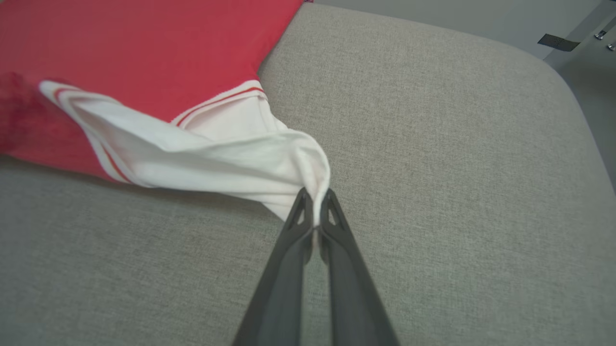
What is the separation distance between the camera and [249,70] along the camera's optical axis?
19.4 cm

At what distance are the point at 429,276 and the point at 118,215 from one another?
0.20 meters

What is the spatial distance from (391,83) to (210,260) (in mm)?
205

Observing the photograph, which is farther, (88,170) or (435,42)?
(435,42)

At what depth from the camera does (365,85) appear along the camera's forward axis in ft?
0.69

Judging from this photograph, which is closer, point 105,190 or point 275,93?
point 105,190

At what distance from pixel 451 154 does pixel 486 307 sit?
4.29 inches

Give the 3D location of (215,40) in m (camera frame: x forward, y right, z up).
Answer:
(0.213, -0.084, 0.122)

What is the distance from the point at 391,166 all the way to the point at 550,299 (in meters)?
0.14

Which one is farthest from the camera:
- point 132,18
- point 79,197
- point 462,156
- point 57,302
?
point 132,18

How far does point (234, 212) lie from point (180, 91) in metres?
0.11

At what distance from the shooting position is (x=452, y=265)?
15.2cm

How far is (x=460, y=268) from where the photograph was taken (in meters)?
0.15

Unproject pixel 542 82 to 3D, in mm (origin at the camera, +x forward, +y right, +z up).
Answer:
(248, 260, 100)

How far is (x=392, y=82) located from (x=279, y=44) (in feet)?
0.38

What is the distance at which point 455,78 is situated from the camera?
228 millimetres

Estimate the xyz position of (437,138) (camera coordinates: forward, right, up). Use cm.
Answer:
(19.3, 10.8, 2.9)

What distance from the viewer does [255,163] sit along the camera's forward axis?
0.432 feet

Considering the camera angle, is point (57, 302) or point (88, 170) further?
point (88, 170)

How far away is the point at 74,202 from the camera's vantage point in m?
0.15

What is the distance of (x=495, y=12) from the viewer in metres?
0.40

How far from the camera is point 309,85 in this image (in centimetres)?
20.4

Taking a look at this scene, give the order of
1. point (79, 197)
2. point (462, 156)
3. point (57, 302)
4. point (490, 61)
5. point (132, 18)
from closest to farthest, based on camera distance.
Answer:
point (57, 302) → point (79, 197) → point (462, 156) → point (132, 18) → point (490, 61)
